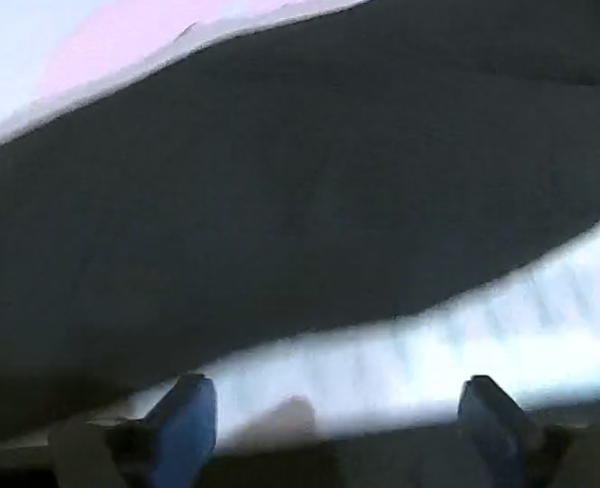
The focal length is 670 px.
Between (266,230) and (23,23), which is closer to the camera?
(266,230)

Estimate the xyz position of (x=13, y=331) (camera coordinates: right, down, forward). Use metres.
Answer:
(-0.132, 0.040, 0.290)

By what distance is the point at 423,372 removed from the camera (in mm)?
277

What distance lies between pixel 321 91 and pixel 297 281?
0.104 m

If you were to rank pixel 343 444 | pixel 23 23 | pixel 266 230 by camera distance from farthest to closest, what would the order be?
pixel 23 23 → pixel 266 230 → pixel 343 444

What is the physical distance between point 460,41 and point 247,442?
0.753 feet

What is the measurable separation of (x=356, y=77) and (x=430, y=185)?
7.4 centimetres

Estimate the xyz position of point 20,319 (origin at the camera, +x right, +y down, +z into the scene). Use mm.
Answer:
(-129, 35, 292)

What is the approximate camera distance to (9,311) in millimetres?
294

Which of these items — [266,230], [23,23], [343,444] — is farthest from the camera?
[23,23]

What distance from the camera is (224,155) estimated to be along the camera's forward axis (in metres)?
0.328

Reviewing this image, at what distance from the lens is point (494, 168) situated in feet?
1.012

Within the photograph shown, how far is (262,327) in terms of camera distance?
0.291 meters

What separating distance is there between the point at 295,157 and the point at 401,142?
0.168ft

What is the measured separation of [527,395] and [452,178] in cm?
10.6

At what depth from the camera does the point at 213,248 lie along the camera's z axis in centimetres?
30.7

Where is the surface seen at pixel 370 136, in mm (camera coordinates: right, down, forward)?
(34, -52, 324)

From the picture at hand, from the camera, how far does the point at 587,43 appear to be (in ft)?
1.080

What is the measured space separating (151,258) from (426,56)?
0.568 ft

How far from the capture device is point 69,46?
412mm

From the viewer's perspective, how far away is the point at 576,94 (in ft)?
1.042

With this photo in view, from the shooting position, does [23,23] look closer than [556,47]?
No

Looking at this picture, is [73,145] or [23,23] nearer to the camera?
[73,145]
